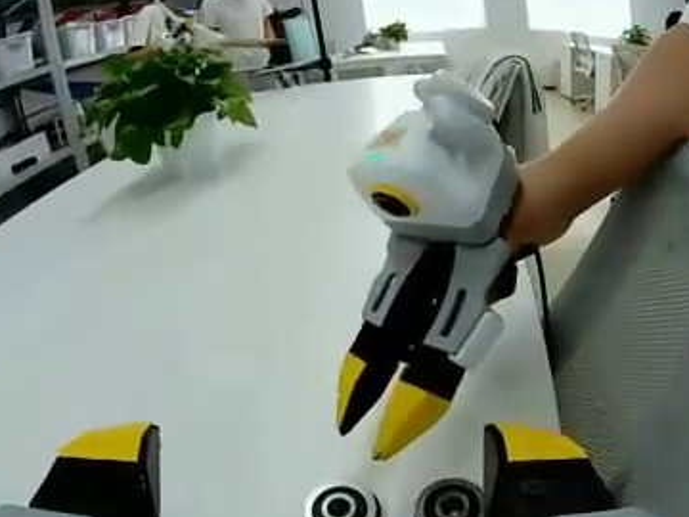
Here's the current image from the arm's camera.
which one is more distant the surface at (x=619, y=144) or the surface at (x=330, y=345)
the surface at (x=330, y=345)
As seen in the photo, which lies farther from the camera: the surface at (x=542, y=215) or the surface at (x=467, y=230)?
the surface at (x=542, y=215)
distance camera the surface at (x=596, y=320)
Measure in centimeters.
approx. 27.1 centimeters
Of the surface at (x=521, y=366) and the surface at (x=399, y=391), which is a longer way from the camera?
the surface at (x=521, y=366)
